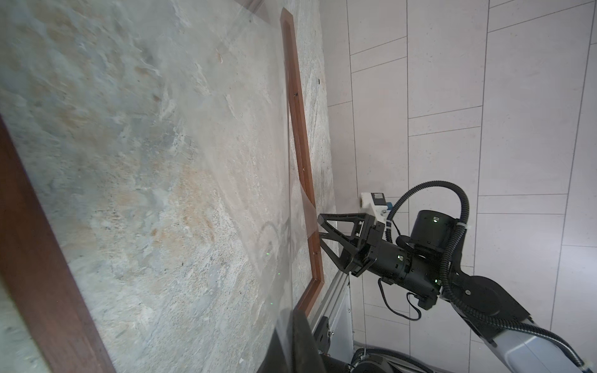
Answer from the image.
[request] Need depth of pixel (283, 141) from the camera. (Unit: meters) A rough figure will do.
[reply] 0.32
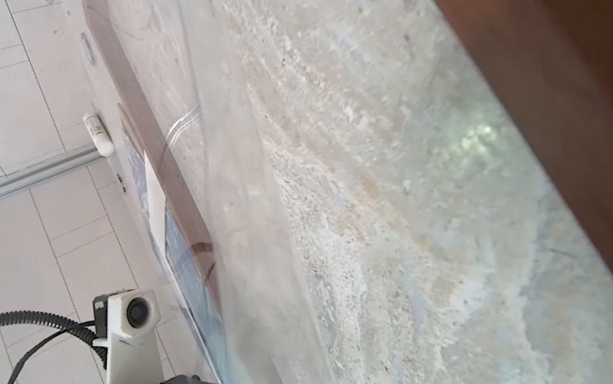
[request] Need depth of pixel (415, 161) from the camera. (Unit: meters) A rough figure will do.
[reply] 0.12
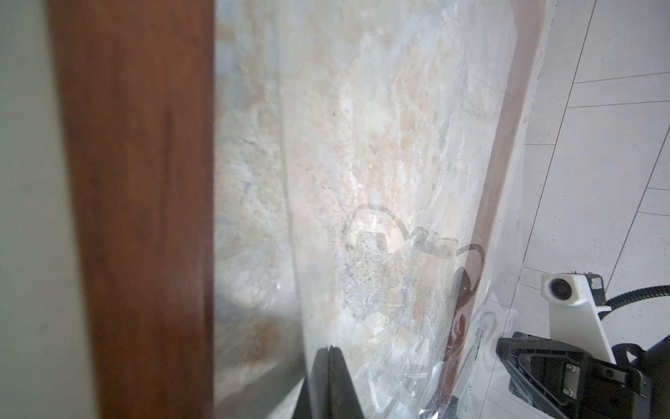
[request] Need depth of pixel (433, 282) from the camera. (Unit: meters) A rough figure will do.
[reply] 0.20
